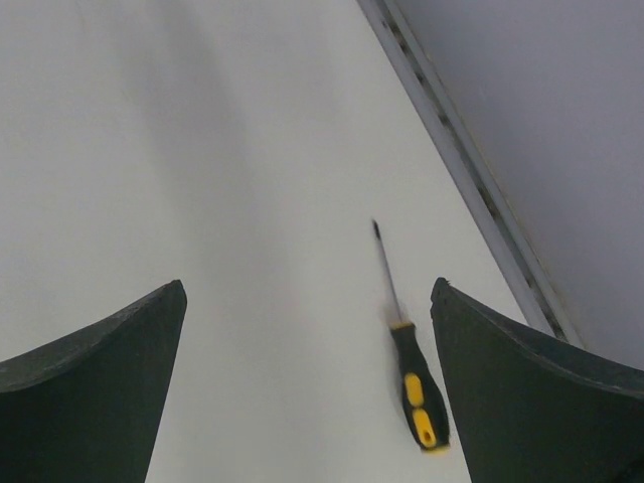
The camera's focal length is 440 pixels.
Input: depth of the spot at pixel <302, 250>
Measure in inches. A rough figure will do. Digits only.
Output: 12
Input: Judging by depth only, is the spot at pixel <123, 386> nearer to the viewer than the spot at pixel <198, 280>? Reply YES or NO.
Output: YES
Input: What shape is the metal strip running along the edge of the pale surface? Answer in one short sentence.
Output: It is long, straight and narrow, with a groove along it.
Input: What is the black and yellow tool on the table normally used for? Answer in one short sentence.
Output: It is normally used for turning screws.
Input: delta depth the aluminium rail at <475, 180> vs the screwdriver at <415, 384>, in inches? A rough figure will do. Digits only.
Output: 4
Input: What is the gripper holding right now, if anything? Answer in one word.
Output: Nothing
